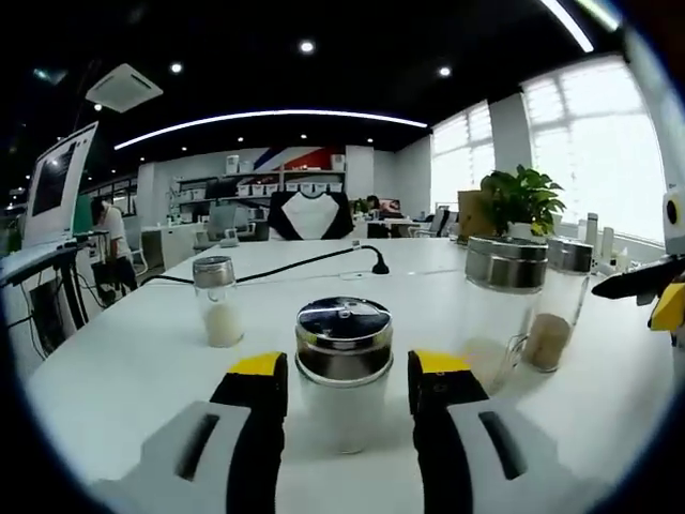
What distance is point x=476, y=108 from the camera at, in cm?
It's 248.8 cm away.
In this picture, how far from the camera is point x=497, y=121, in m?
I'd estimate 2.117 m.
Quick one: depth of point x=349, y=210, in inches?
Roughly 49.7 in.
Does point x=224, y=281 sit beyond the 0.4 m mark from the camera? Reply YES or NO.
NO.
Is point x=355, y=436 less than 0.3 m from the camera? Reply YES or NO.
YES.
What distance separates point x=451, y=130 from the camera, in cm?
Maybe 323.3 cm.
